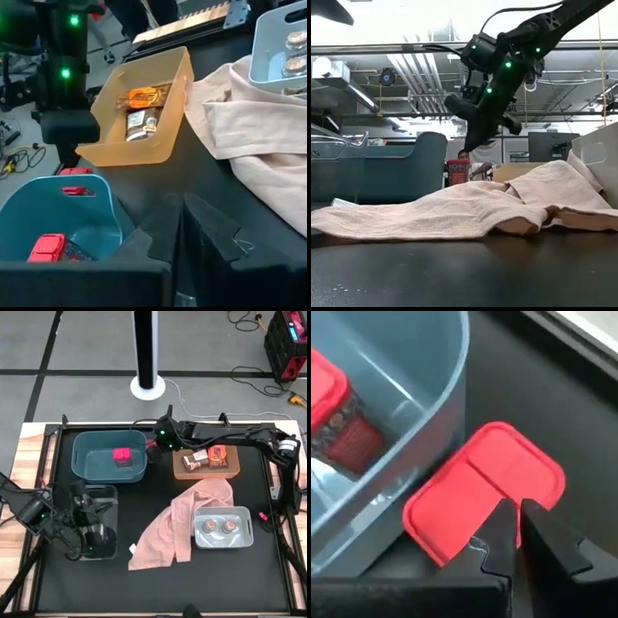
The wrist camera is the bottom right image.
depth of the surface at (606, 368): 213 millimeters.
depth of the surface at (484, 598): 34 millimeters.
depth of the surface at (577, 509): 201 millimeters.
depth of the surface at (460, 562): 63 millimeters.
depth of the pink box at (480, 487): 134 millimeters.
